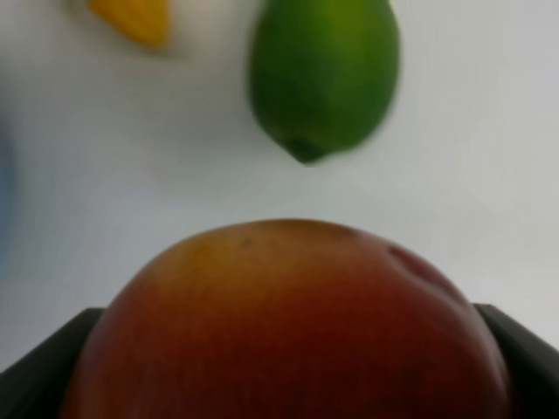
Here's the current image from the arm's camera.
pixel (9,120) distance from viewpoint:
12 inches
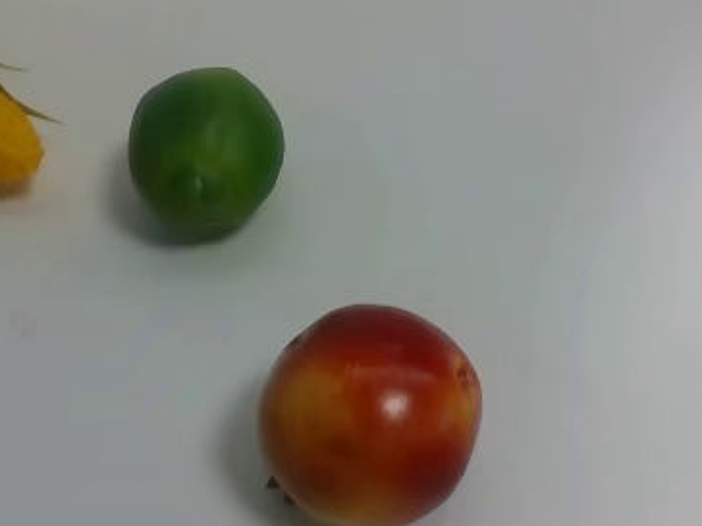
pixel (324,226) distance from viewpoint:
21 inches
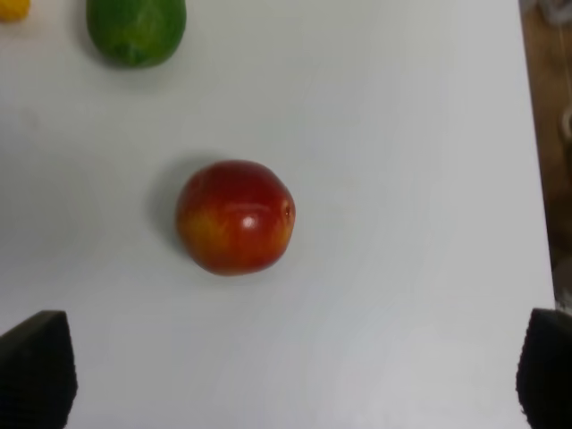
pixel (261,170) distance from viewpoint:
14 inches
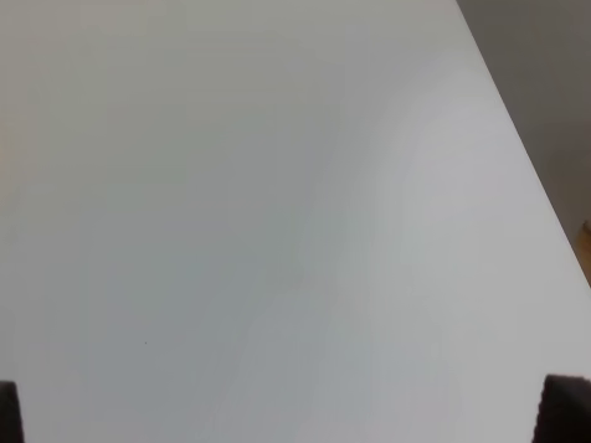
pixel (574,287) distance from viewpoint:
19 inches
